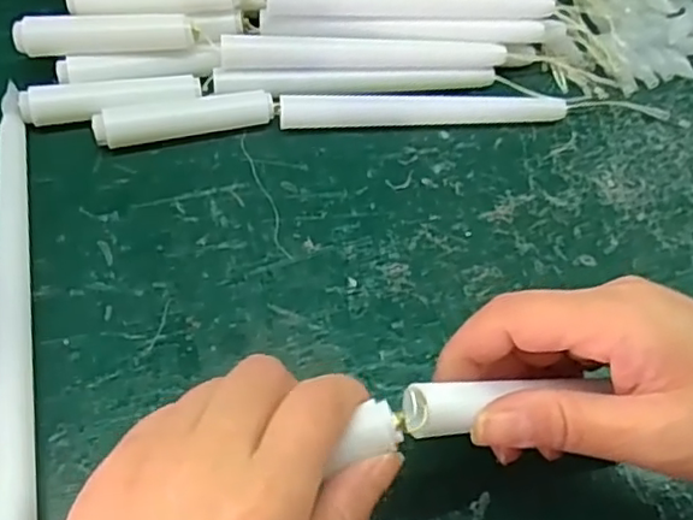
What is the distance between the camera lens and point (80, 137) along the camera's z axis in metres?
0.358

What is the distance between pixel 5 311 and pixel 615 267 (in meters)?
0.277

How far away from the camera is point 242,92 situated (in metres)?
0.368

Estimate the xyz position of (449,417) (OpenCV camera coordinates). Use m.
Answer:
(0.032, 0.049, 0.228)

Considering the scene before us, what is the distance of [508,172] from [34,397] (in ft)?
0.807

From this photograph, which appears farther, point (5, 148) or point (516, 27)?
point (516, 27)

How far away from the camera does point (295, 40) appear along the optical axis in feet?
1.232

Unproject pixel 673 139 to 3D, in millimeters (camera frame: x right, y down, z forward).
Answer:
(172, -64, 393)

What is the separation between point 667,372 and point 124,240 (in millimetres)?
234

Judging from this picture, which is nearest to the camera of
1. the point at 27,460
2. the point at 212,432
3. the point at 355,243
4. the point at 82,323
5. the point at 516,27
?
the point at 212,432

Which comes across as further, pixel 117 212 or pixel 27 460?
pixel 117 212

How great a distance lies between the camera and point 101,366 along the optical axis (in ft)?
1.005

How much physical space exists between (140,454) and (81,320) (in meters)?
0.128

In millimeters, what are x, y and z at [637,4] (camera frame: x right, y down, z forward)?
(164, -145, 422)

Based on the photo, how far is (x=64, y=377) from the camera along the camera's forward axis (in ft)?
0.989

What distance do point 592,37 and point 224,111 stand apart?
0.679ft

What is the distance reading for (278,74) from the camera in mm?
376

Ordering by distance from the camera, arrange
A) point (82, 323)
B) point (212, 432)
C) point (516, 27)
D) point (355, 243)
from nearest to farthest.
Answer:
point (212, 432), point (82, 323), point (355, 243), point (516, 27)

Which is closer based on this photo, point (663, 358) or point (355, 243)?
point (663, 358)

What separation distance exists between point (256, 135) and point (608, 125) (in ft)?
0.611

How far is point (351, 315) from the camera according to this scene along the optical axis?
328mm

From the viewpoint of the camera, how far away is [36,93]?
0.349 meters

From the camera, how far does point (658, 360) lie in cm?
21.7
